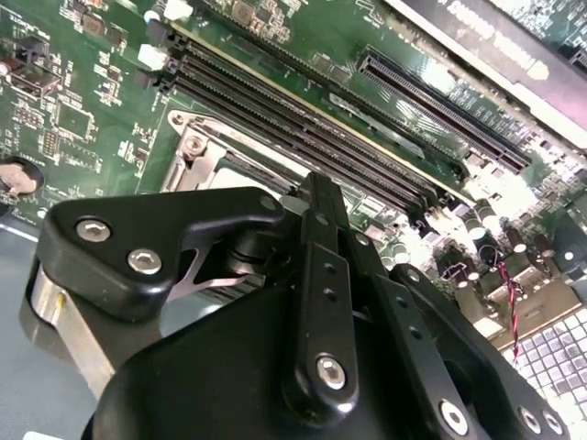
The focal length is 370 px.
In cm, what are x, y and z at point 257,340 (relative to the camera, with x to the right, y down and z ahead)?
(-0.7, 2.4, 7.0)

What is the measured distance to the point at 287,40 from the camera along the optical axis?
147mm

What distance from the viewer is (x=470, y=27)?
78 millimetres

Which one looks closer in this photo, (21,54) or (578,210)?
(21,54)

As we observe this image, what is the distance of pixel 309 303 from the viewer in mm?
76

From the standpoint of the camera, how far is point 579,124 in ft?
0.287

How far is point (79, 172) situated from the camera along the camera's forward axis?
19.8 cm

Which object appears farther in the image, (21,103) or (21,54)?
(21,103)

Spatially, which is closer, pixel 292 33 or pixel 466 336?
pixel 466 336

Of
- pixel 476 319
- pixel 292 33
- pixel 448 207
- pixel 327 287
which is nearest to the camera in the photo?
pixel 327 287

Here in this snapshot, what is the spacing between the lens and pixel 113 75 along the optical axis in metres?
0.161

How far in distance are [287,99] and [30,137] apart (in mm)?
137

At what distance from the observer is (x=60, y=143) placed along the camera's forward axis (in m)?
0.187

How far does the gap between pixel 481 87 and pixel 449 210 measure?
0.094 metres

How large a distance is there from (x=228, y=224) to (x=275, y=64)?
0.072 meters

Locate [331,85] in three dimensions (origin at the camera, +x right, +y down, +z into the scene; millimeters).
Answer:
(16, -55, 151)

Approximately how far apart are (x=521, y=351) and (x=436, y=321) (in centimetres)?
13.1

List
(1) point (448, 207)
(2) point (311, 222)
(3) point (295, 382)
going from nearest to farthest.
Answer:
1. (3) point (295, 382)
2. (2) point (311, 222)
3. (1) point (448, 207)

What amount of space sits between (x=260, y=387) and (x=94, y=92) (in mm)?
162

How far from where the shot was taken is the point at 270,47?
0.475 feet

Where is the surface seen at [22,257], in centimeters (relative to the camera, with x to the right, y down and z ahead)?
(-15.9, 2.3, 21.3)

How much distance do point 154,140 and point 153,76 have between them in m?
0.043

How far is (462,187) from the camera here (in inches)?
6.08
